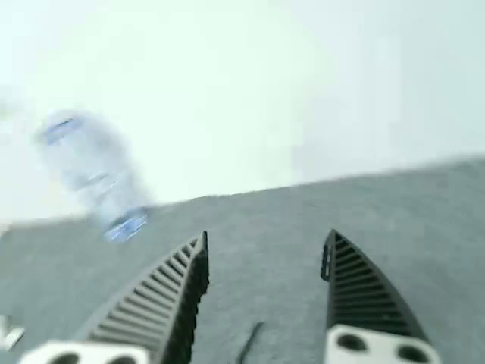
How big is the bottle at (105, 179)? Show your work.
True span ≈ 21.3 cm
Edges: (52, 116), (144, 224)
Span in pixels = √((144 − 52)² + (224 − 116)²) = 142 px
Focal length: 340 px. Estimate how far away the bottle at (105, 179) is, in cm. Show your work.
Depth = focal length × true span ÷ span in pixels = 340 × 21.3 ÷ 142 = 51.0 cm
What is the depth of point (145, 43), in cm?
43.7
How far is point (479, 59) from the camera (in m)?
0.46
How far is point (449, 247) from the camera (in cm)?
45.9
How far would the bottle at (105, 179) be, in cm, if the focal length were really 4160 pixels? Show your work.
Depth = focal length × true span ÷ span in pixels = 4160 × 21.3 ÷ 142 = 624.0 cm
